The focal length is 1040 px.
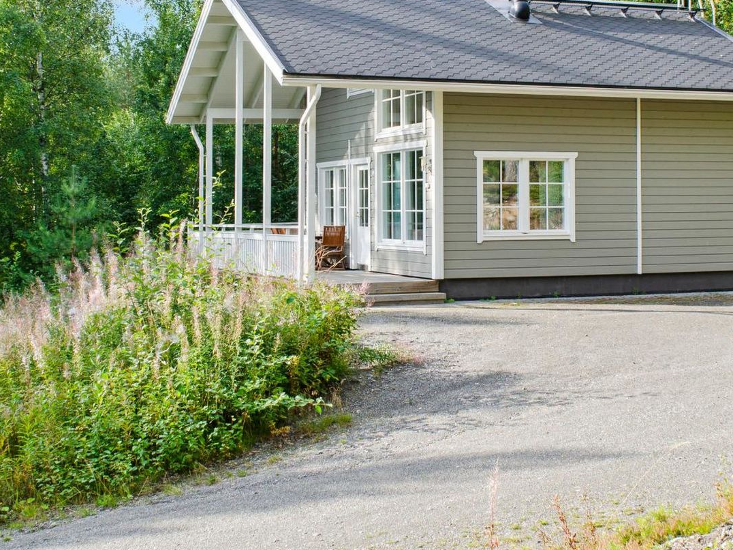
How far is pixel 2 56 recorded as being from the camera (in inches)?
886

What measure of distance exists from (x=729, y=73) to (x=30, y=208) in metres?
15.6

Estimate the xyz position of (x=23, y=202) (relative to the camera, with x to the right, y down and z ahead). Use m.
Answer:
(-7.87, -1.67, 24.11)

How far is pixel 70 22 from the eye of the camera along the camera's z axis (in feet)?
83.9

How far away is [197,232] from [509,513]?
7.07 m

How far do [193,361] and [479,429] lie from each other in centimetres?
235

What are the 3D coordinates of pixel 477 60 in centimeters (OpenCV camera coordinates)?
(172, -333, 1588)

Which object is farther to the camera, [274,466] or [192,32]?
[192,32]

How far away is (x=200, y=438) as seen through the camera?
7.80m

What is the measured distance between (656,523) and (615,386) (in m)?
4.43

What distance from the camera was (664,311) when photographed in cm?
1430

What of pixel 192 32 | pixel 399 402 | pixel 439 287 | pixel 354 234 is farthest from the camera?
pixel 192 32

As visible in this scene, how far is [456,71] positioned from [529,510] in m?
10.4

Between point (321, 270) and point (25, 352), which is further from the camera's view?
point (321, 270)

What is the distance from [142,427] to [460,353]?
4.19 metres

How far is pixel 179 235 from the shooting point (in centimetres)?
1064

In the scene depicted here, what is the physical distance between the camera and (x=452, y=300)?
15.6 metres

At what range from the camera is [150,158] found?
86.4ft

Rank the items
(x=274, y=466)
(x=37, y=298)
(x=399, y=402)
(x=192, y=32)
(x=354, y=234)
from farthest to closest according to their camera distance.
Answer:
(x=192, y=32) > (x=354, y=234) > (x=37, y=298) > (x=399, y=402) > (x=274, y=466)

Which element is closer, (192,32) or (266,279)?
(266,279)

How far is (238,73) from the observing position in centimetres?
1660

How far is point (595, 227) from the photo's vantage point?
16.3 m

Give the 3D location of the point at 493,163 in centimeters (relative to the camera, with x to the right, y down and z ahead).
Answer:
(196, -172, 1586)
